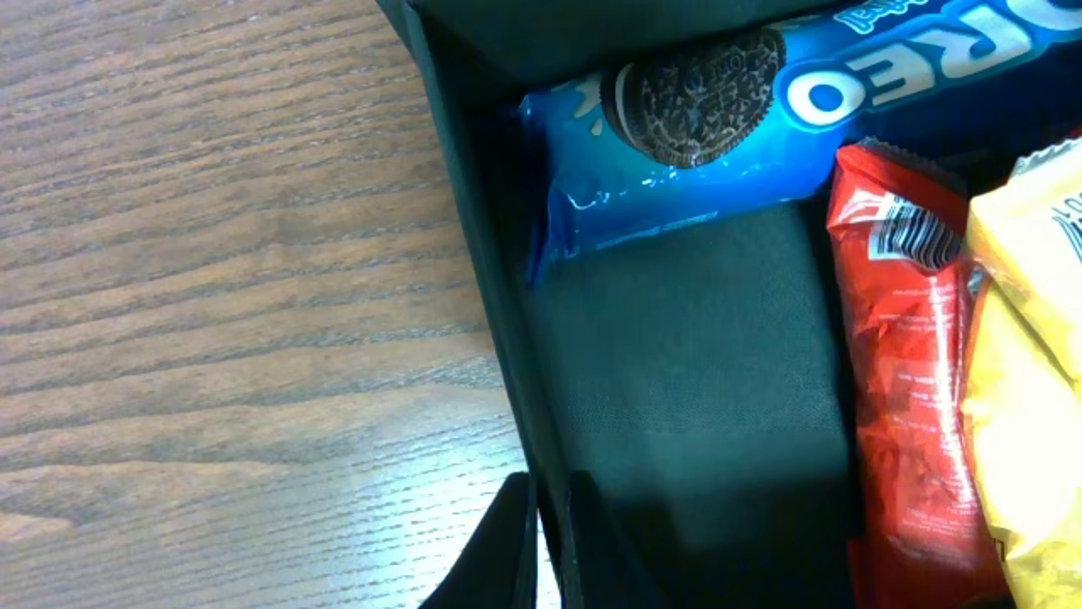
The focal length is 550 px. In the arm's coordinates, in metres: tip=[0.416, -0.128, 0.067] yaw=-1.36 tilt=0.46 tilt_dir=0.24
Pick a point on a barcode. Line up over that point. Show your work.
Barcode: pixel (915, 237)
Where the gripper would land: (544, 423)
Offset right in the picture ≈ 0.084 m
Offset up in the picture ≈ 0.049 m
Picture right, in the arm's axes = (cos(yaw), sin(yaw)) = (cos(-1.36), sin(-1.36)) = (0.209, -0.978)
Picture up, in the arm's axes = (-sin(yaw), cos(yaw)) = (0.978, 0.209)
Move = offset right × picture right + offset up × picture up = 0.084 × (0.209, -0.978) + 0.049 × (0.978, 0.209) = (0.065, -0.072) m
Goal = tip + move = (0.416, -0.128) + (0.065, -0.072) = (0.481, -0.200) m
Length of the move = √(0.065² + (-0.072)²) = 0.097 m
Lined up to begin with (within 0.02 m)? 0.097 ≥ 0.02, so no
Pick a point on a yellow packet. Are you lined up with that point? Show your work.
Yellow packet: pixel (1020, 405)
Where the gripper would land: (544, 423)
Offset right in the picture ≈ 0.098 m
Offset up in the picture ≈ 0.014 m
Picture right, in the arm's axes = (cos(yaw), sin(yaw)) = (cos(-1.36), sin(-1.36)) = (0.209, -0.978)
Picture up, in the arm's axes = (-sin(yaw), cos(yaw)) = (0.978, 0.209)
Move = offset right × picture right + offset up × picture up = 0.098 × (0.209, -0.978) + 0.014 × (0.978, 0.209) = (0.034, -0.093) m
Goal = tip + move = (0.416, -0.128) + (0.034, -0.093) = (0.450, -0.221) m
Length of the move = √(0.034² + (-0.093)²) = 0.099 m
Lined up (within 0.02 m)? 0.099 ≥ 0.02, so no
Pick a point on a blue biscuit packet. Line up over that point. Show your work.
Blue biscuit packet: pixel (694, 136)
Where the gripper would land: (544, 423)
Offset right in the picture ≈ 0.034 m
Offset up in the picture ≈ 0.072 m
Picture right, in the arm's axes = (cos(yaw), sin(yaw)) = (cos(-1.36), sin(-1.36)) = (0.209, -0.978)
Picture up, in the arm's axes = (-sin(yaw), cos(yaw)) = (0.978, 0.209)
Move = offset right × picture right + offset up × picture up = 0.034 × (0.209, -0.978) + 0.072 × (0.978, 0.209) = (0.078, -0.018) m
Goal = tip + move = (0.416, -0.128) + (0.078, -0.018) = (0.494, -0.146) m
Length of the move = √(0.078² + (-0.018)²) = 0.080 m
Lined up to begin with (within 0.02 m)? 0.080 ≥ 0.02, so no
